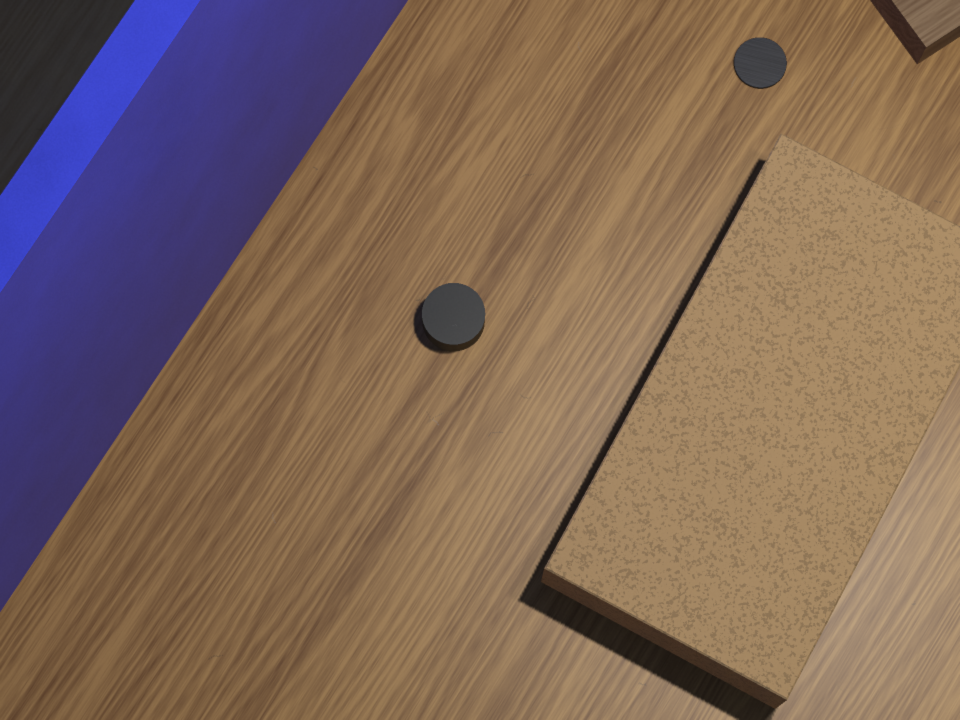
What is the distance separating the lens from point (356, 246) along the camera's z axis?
50.97 inches

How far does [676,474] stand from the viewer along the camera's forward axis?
4.023ft

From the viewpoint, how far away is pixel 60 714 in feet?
4.09

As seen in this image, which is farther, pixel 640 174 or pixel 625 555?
pixel 640 174

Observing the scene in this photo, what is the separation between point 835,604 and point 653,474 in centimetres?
9.9

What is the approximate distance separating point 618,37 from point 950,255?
0.643 ft

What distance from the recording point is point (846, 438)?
123.0 cm

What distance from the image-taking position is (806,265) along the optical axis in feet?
4.09

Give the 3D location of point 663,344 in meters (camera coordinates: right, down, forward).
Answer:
(0.086, -0.007, 1.286)

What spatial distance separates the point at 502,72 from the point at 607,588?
26.3 cm

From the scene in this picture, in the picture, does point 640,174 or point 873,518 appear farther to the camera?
point 640,174

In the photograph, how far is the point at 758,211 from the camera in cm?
125.2

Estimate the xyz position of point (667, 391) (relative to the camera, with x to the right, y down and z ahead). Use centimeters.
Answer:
(8.5, 1.4, 123.4)

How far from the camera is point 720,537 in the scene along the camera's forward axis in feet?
4.00

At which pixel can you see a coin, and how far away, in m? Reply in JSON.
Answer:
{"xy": [760, 63], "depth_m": 1.314}

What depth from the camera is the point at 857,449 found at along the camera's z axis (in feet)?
4.03

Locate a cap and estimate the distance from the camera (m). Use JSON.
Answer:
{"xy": [453, 317], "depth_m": 1.272}

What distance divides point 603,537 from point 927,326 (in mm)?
177
